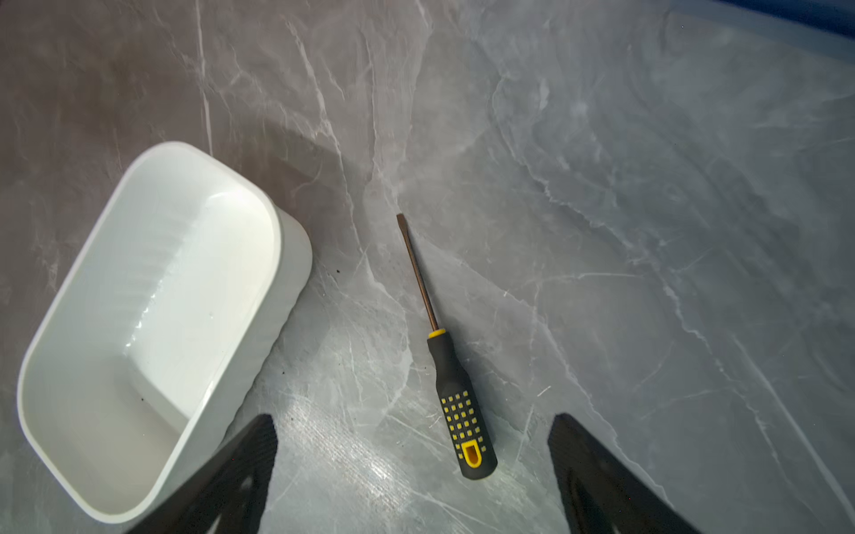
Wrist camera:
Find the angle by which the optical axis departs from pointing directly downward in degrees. 12 degrees
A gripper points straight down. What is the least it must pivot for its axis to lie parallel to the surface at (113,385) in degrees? 27 degrees
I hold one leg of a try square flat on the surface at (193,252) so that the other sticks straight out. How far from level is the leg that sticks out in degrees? 87 degrees
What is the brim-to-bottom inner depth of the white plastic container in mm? 62 mm
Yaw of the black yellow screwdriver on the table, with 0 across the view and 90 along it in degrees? 70 degrees
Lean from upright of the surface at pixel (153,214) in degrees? 9 degrees
